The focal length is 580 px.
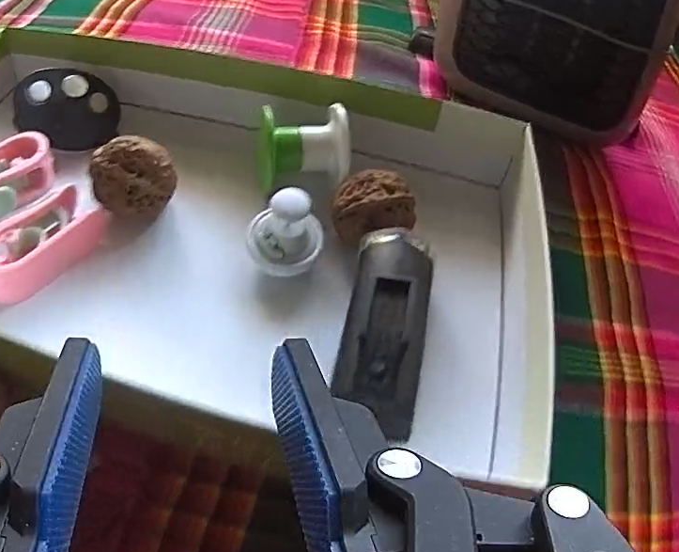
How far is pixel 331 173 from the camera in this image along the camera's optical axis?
0.210 m

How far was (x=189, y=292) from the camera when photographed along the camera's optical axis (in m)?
0.188

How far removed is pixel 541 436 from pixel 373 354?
0.053 metres

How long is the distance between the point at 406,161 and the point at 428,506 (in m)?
0.182

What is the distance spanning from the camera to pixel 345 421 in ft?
0.319

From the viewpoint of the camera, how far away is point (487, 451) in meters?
0.170

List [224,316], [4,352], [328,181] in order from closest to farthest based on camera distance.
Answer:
[4,352], [224,316], [328,181]

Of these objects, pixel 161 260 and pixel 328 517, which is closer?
pixel 328 517

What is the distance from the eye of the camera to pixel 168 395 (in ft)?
0.414

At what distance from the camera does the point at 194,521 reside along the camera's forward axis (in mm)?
144

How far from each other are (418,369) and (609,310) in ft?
0.340

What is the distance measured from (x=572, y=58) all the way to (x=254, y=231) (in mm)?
170

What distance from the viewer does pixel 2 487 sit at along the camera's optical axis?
0.068 meters

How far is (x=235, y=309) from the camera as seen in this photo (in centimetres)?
18.7

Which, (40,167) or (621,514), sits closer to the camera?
(621,514)

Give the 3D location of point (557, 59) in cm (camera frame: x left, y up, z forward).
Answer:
(-10.7, 9.4, 24.5)

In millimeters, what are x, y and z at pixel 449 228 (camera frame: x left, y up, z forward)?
(-44, 18, 225)

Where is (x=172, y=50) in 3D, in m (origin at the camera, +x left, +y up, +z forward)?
(0.066, 0.093, 0.218)

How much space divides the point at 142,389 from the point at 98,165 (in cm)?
9.4

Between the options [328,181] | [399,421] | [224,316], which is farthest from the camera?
[328,181]

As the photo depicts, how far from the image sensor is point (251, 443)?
13.5cm

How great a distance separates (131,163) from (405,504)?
0.150m

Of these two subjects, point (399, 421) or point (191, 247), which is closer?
point (399, 421)
